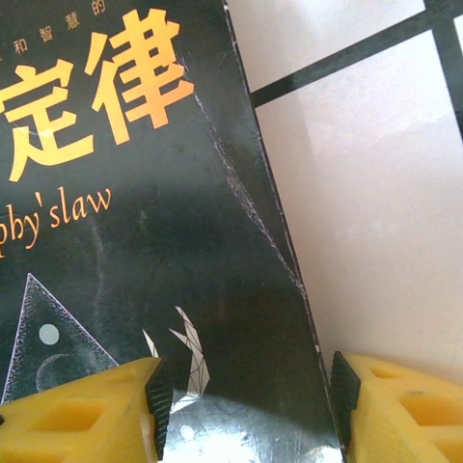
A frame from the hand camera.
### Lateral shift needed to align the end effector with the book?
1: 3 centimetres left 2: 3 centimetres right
1

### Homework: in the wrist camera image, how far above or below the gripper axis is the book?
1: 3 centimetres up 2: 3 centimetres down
1

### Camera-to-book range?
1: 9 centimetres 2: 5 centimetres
1

